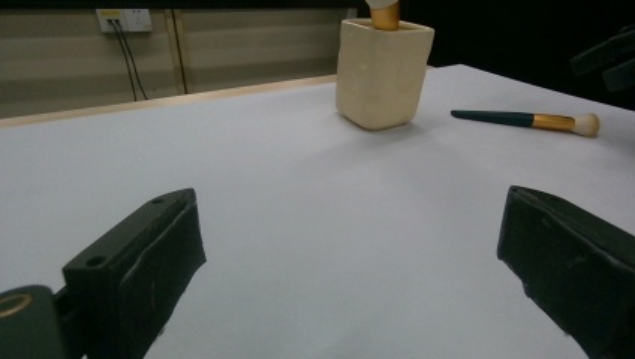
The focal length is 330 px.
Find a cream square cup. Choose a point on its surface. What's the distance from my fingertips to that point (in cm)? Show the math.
Where the fingertips would meet: pixel (345, 201), depth ~ 11.4 cm
Cream square cup: pixel (382, 59), depth ~ 32.6 cm
Ahead = object depth - fingertip depth = 32.6 - 11.4 = 21.2 cm
Right of the fingertips ~ 5.5 cm
Down from the fingertips ~ -12.9 cm
Straight-line distance = sqrt(ahead**2 + right**2 + down**2) = sqrt(21.2**2 + 5.5**2 + (-12.9)**2) = 25.4 cm
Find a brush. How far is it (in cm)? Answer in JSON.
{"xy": [583, 124], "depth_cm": 39.2}
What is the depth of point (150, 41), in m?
1.277
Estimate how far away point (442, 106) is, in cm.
46.2
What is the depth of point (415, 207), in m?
0.261
